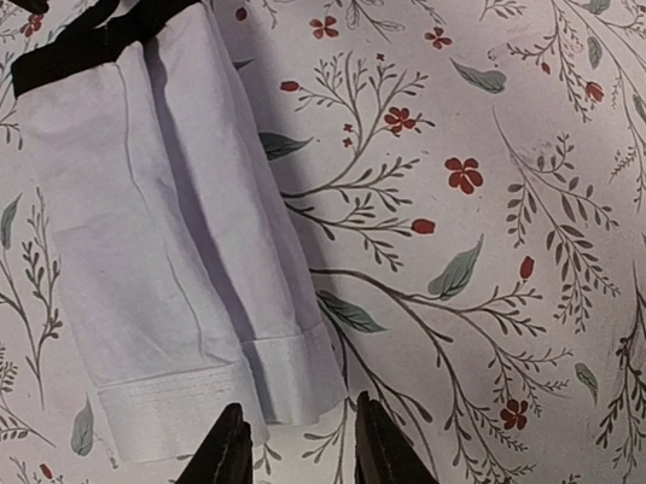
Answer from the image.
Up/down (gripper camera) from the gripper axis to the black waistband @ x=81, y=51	Up.
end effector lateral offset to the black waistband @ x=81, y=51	9.5 cm left.
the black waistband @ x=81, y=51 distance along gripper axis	10.7 cm.
